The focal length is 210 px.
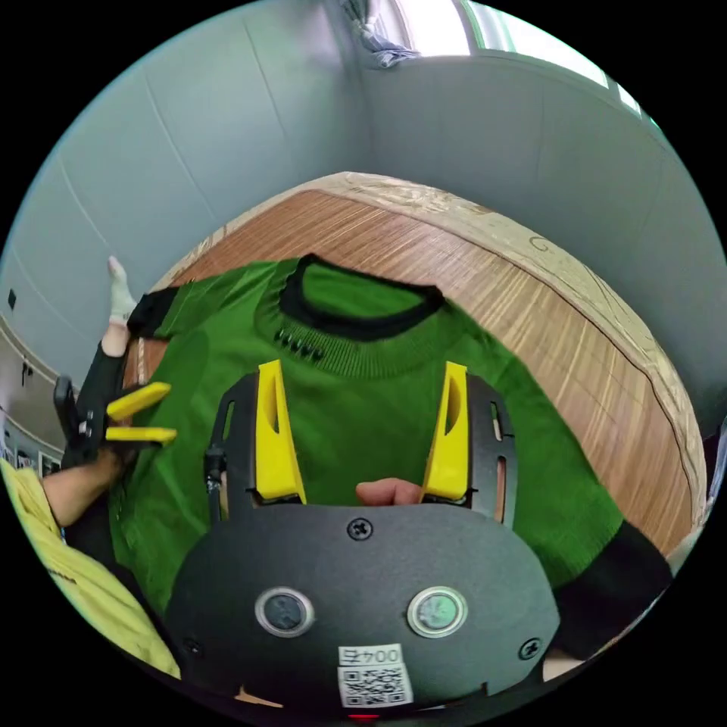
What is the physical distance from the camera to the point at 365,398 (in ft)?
0.773

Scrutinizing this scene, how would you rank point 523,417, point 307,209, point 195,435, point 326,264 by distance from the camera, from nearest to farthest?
point 523,417 → point 195,435 → point 326,264 → point 307,209

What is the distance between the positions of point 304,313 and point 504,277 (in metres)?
0.333

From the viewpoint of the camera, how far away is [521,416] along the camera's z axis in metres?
0.198

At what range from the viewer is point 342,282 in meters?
0.327

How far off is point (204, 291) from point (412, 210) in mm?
523

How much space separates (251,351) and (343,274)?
19.3 centimetres

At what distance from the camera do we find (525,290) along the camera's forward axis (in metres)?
0.277

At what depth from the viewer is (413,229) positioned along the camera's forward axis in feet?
1.235

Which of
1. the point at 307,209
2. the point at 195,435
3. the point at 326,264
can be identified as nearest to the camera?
the point at 195,435

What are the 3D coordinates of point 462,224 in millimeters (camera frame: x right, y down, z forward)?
(209, -315, 372)

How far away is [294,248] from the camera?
40.4 cm

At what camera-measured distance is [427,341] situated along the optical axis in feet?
0.837

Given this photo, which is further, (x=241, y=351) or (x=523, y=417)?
(x=241, y=351)

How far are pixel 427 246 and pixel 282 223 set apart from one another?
402 millimetres

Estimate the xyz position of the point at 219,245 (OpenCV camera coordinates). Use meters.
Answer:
(-0.438, -0.370, 0.483)

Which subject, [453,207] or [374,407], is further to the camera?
[453,207]

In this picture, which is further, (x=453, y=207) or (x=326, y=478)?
(x=453, y=207)

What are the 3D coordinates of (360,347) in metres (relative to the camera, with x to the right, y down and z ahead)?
(-0.008, -0.027, 0.265)

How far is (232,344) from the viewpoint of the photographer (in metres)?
0.305

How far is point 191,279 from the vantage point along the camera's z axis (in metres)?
0.432

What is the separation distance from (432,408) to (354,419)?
8.5 centimetres

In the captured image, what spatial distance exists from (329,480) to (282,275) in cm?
35.0
